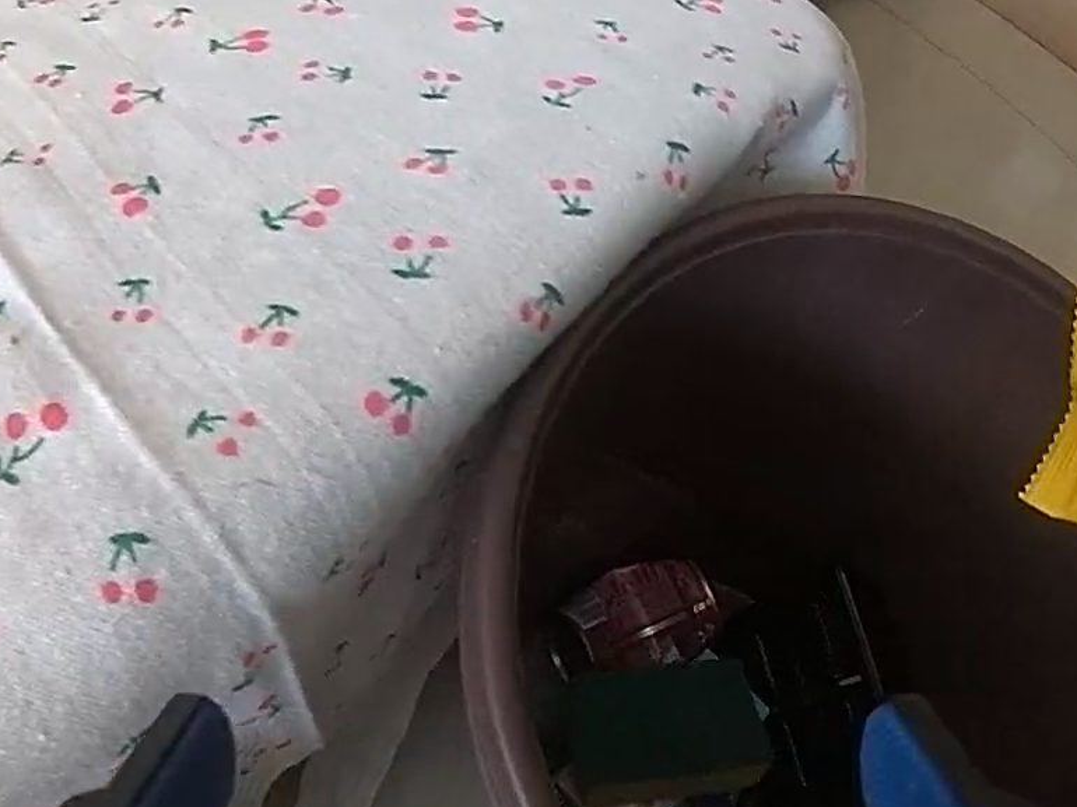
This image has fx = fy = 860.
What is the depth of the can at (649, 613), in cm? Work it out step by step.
Actual size ~ 8.4 cm
Opposite edges: (565, 623), (722, 606)
Apparent size = sqrt((722 - 565)**2 + (623 - 606)**2) = 158 px
Distance = focal length * actual size / apparent size = 860 * 8.4 / 158 = 45.7 cm
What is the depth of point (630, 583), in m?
0.447
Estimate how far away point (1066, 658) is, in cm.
29.8
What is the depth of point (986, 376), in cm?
28.5
